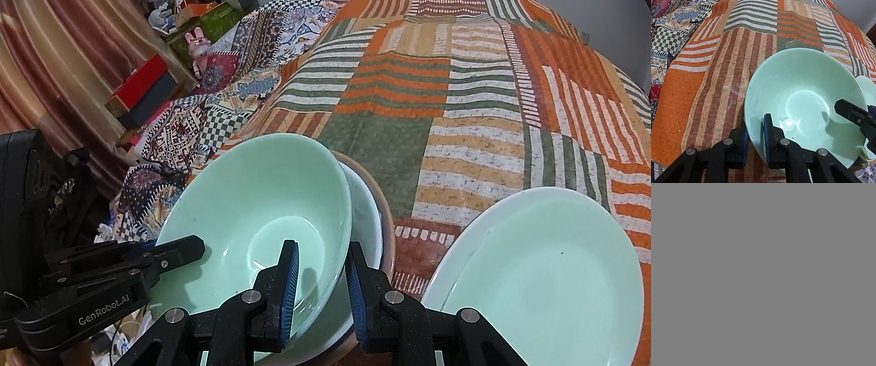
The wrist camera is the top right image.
How far into the scene is the point at 828,108, counting from the camera?
1) 158 millimeters
2) 250 millimeters
-> 1
If I'm looking through this camera, how far away is the bed located at 738,56?
1) 128 millimeters
2) 194 millimeters
-> 2
What is the true 3D distance from the bowl located at 802,97 to the bed located at 738,56?
1) 182 millimeters
2) 118 millimeters
-> 2
Check the photo: how much farther is the point at 865,86 than the bowl located at 802,97?
1) 5 millimeters
2) 53 millimeters
3) 25 millimeters
4) 11 millimeters
-> 2
The point at 714,101 is how far from the camera?
1) 161 millimeters
2) 96 millimeters
-> 1
From where the camera stands, is the point at 745,3 or the point at 739,51 closer?
1) the point at 745,3
2) the point at 739,51
-> 2
Estimate, in the real 3D scene, the distance from the point at 745,3 to the point at 761,97.
1) 566 millimeters
2) 288 millimeters
3) 404 millimeters
-> 2
